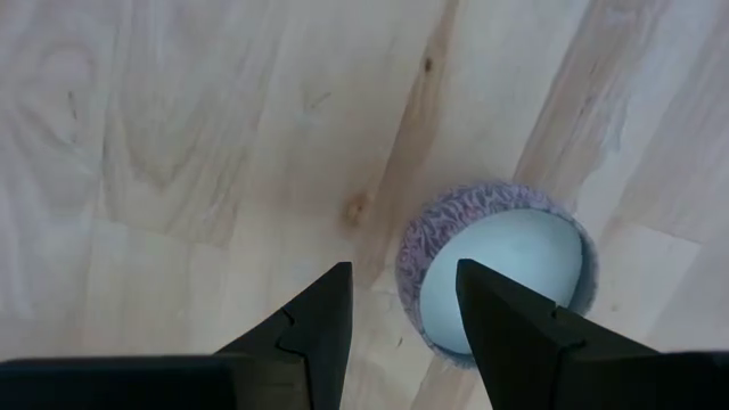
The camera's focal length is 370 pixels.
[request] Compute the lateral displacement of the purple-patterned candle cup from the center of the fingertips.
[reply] 1.0 in to the right.
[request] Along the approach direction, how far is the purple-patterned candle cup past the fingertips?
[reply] 0.8 in.
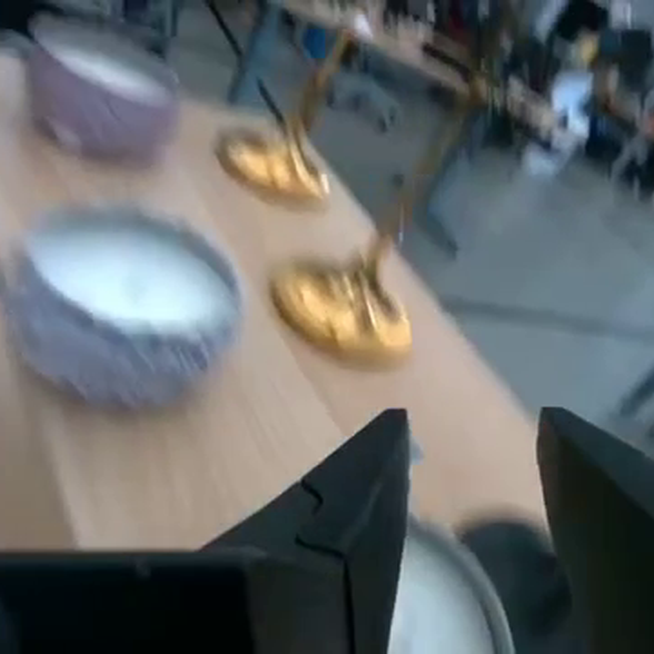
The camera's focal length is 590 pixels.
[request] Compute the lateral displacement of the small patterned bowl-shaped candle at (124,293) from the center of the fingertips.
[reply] 3.6 in to the left.
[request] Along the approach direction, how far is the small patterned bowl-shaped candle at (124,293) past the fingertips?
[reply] 2.4 in.
